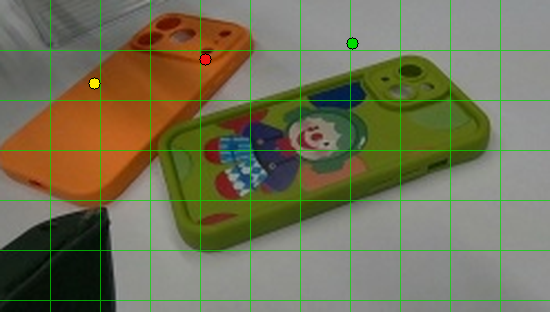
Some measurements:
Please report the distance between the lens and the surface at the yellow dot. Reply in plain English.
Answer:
Roughly 11.4 inches from the viewpoint.
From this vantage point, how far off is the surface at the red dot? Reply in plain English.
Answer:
Roughly 11.4 inches.
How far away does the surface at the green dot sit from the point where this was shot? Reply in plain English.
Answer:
12.1 inches.
